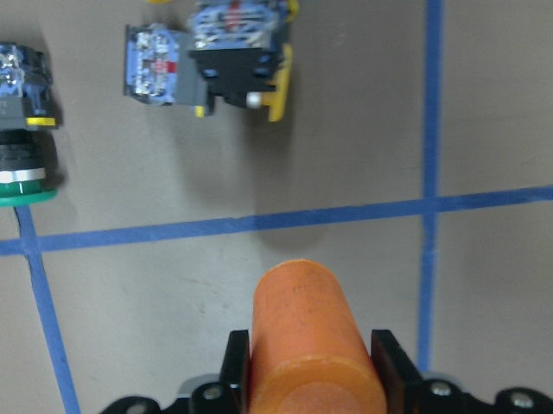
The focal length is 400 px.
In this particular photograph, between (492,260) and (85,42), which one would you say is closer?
(85,42)

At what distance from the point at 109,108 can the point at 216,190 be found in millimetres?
73

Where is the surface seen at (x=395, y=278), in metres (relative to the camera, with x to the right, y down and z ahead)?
(0.076, 0.045, 0.261)

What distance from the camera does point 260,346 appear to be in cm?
13.7

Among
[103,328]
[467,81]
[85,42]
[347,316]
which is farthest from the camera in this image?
[103,328]

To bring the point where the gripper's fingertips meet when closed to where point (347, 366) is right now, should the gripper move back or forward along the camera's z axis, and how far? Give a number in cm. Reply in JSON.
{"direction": "back", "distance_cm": 4.2}

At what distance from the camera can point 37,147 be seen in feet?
0.67

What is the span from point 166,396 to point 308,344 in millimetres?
188

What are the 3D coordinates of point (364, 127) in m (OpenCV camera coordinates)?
(0.050, -0.047, 0.233)

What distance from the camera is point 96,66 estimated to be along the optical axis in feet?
0.70

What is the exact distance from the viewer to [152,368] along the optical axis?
0.26 metres

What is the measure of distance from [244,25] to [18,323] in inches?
8.85

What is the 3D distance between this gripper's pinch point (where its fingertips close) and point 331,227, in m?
0.10

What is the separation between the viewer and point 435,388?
0.10m

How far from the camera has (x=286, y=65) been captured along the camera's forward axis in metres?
0.18

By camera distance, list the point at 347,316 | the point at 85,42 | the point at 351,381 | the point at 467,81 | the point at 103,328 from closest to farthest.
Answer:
the point at 351,381
the point at 347,316
the point at 85,42
the point at 467,81
the point at 103,328

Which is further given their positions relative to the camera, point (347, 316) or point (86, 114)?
point (86, 114)

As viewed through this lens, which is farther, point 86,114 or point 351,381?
point 86,114

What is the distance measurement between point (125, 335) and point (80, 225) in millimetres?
76

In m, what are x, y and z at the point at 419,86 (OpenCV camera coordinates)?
(0.080, -0.070, 0.229)

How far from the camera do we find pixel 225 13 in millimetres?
161

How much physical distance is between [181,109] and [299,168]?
74mm

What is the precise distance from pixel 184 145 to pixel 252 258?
80 mm

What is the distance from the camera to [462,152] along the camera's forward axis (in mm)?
242

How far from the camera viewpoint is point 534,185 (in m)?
0.25

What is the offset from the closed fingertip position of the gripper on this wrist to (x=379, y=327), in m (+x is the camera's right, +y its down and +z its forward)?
(0.056, 0.023, 0.110)

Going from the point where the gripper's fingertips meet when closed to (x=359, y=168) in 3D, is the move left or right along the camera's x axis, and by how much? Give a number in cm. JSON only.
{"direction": "right", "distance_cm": 3.6}
